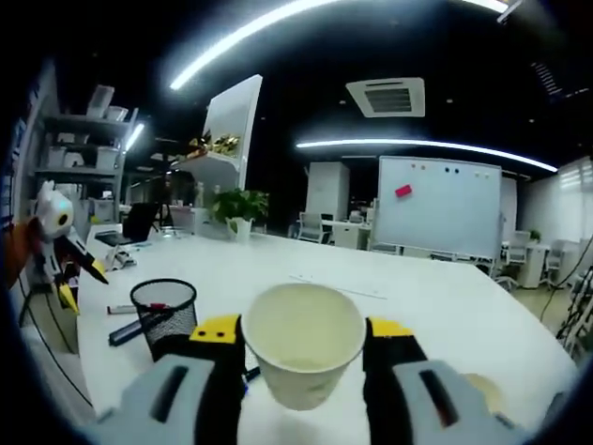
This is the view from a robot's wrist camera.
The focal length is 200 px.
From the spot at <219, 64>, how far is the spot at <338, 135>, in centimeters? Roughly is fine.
about 280 centimeters
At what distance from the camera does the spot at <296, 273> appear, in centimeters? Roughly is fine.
about 62 centimeters
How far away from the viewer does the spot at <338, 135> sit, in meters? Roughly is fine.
about 3.85 meters
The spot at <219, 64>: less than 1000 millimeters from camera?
no
